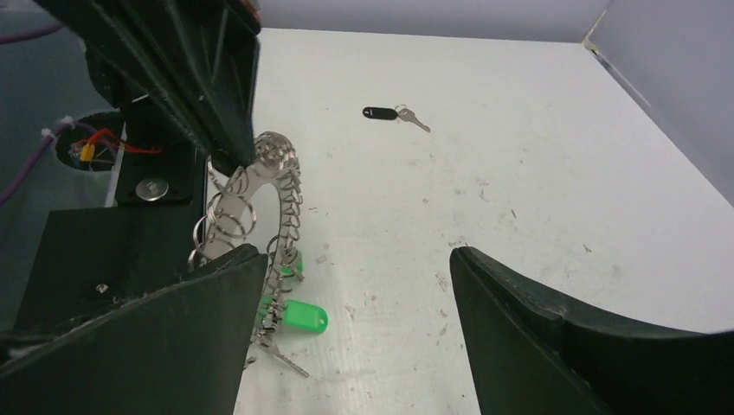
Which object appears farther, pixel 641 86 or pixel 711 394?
pixel 641 86

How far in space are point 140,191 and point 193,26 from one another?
10.33 inches

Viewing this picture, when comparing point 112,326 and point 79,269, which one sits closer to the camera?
point 112,326

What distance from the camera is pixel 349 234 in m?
0.393

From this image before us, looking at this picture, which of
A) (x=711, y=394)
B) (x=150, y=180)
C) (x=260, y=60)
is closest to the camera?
(x=711, y=394)

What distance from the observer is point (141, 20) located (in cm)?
14.6

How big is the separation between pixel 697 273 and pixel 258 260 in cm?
53.5

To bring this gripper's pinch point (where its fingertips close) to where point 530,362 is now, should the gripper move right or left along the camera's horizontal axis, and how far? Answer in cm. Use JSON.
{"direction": "right", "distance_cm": 3.9}

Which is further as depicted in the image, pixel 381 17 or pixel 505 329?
pixel 381 17

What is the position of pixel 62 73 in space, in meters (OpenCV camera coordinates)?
(-0.374, -0.165, 0.461)

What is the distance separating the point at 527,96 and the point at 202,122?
1.894 ft

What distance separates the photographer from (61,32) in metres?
0.508

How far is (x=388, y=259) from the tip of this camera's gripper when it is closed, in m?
0.238

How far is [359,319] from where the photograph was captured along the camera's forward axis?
34.1 cm

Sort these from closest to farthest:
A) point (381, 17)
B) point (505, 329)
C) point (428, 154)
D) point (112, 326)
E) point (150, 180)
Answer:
point (112, 326)
point (505, 329)
point (150, 180)
point (428, 154)
point (381, 17)

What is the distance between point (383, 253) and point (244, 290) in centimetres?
27.0

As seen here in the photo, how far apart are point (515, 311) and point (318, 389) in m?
0.256

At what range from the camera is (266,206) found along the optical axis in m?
0.393

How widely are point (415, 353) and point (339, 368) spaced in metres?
0.069

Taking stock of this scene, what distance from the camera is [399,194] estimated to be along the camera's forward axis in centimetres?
43.8

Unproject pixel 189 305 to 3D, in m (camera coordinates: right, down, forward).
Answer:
(-0.040, 0.023, 0.086)

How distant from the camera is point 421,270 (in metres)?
0.382

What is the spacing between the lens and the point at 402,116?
0.522 metres

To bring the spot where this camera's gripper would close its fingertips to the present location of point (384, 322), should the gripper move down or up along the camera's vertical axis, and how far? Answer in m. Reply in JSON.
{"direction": "down", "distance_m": 0.088}

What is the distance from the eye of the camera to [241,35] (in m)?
0.193

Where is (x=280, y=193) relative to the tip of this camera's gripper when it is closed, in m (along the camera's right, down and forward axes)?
(-0.038, -0.025, 0.034)

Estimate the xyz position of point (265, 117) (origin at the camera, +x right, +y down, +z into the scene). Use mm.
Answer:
(-126, -114, 478)
